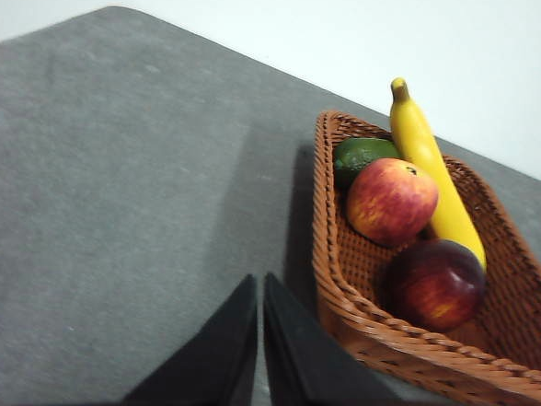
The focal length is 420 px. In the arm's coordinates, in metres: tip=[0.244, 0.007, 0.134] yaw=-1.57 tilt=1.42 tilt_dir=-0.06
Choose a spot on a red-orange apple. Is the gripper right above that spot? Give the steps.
Red-orange apple: at (392, 201)
Going straight down, the gripper lands: below the picture
Error right in the picture: about 0.127 m
Error up in the picture: about 0.188 m
Picture right, in the arm's axes = (cos(yaw), sin(yaw)) = (cos(-1.57), sin(-1.57)) = (0.001, -1.000)
Picture up, in the arm's axes = (-sin(yaw), cos(yaw)) = (1.000, 0.001)
Move = error right * picture right + error up * picture up = 0.127 * (0.001, -1.000) + 0.188 * (1.000, 0.001) = (0.188, -0.127) m
Goal = tip + move = (0.244, 0.007) + (0.188, -0.127) = (0.432, -0.120) m
Distance to move = sqrt(0.188^2 + (-0.127)^2) = 0.227 m
Lined up (within 0.02 m)? 0.227 >= 0.02, so no
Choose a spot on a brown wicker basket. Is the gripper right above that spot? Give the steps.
Brown wicker basket: at (364, 328)
Going straight down, the gripper lands: below the picture
Error right in the picture: about 0.077 m
Error up in the picture: about 0.055 m
Picture right, in the arm's axes = (cos(yaw), sin(yaw)) = (cos(-1.57), sin(-1.57)) = (0.001, -1.000)
Picture up, in the arm's axes = (-sin(yaw), cos(yaw)) = (1.000, 0.001)
Move = error right * picture right + error up * picture up = 0.077 * (0.001, -1.000) + 0.055 * (1.000, 0.001) = (0.055, -0.077) m
Goal = tip + move = (0.244, 0.007) + (0.055, -0.077) = (0.299, -0.070) m
Distance to move = sqrt(0.055^2 + (-0.077)^2) = 0.095 m
Lined up (within 0.02 m)? 0.095 >= 0.02, so no
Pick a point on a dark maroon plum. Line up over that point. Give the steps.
Dark maroon plum: at (435, 283)
Going straight down, the gripper lands: below the picture
Error right in the picture: about 0.139 m
Error up in the picture: about 0.109 m
Picture right, in the arm's axes = (cos(yaw), sin(yaw)) = (cos(-1.57), sin(-1.57)) = (0.001, -1.000)
Picture up, in the arm's axes = (-sin(yaw), cos(yaw)) = (1.000, 0.001)
Move = error right * picture right + error up * picture up = 0.139 * (0.001, -1.000) + 0.109 * (1.000, 0.001) = (0.109, -0.139) m
Goal = tip + move = (0.244, 0.007) + (0.109, -0.139) = (0.353, -0.132) m
Distance to move = sqrt(0.109^2 + (-0.139)^2) = 0.177 m
Lined up before the move (within 0.02 m)? 0.177 >= 0.02, so no
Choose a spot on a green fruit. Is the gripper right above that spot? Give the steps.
Green fruit: at (361, 156)
Going straight down, the gripper lands: below the picture
Error right in the picture: about 0.117 m
Error up in the picture: about 0.262 m
Picture right, in the arm's axes = (cos(yaw), sin(yaw)) = (cos(-1.57), sin(-1.57)) = (0.001, -1.000)
Picture up, in the arm's axes = (-sin(yaw), cos(yaw)) = (1.000, 0.001)
Move = error right * picture right + error up * picture up = 0.117 * (0.001, -1.000) + 0.262 * (1.000, 0.001) = (0.262, -0.117) m
Goal = tip + move = (0.244, 0.007) + (0.262, -0.117) = (0.506, -0.110) m
Distance to move = sqrt(0.262^2 + (-0.117)^2) = 0.287 m
Lined up (within 0.02 m)? 0.287 >= 0.02, so no
